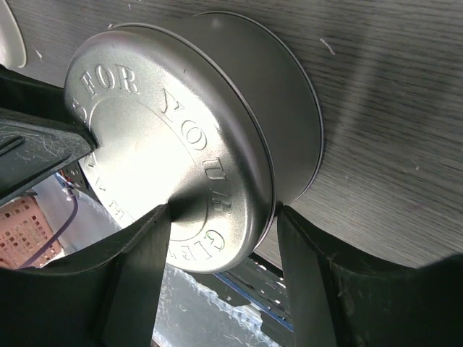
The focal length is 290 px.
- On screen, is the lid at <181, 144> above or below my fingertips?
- Above
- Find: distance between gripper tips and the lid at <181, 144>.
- Around 4.7 cm
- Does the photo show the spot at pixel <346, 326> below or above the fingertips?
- Below
